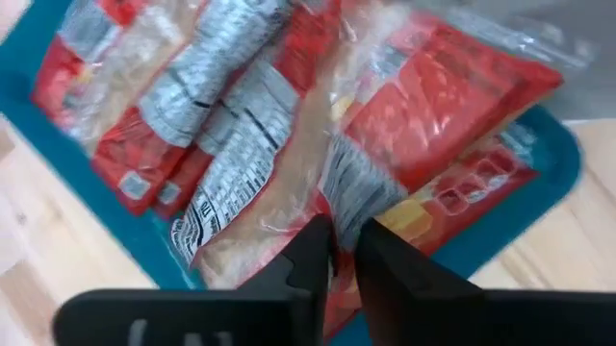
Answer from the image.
Question: Which way, up or down in the wrist camera picture, should the jaws move so they point straight at the blue tray at [488, 235]? Tell me briefly.
Answer: Move the hand down.

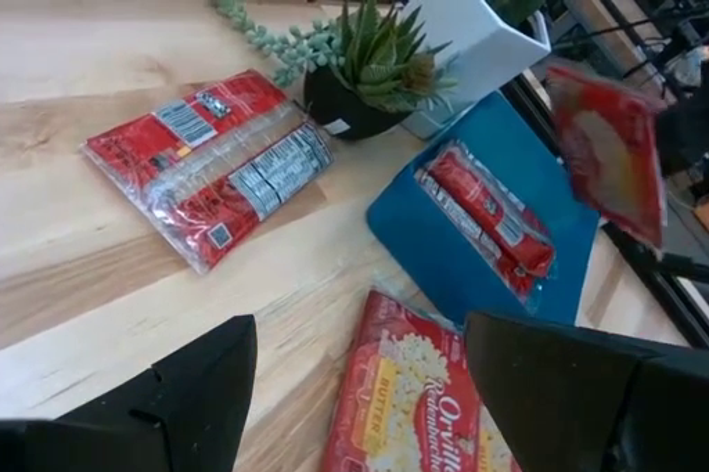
Question: Which way, up or down in the wrist camera picture, should the jaws move so they point straight at the popcorn bag at [209, 161]? Tell me briefly.
Answer: Move the hand up.

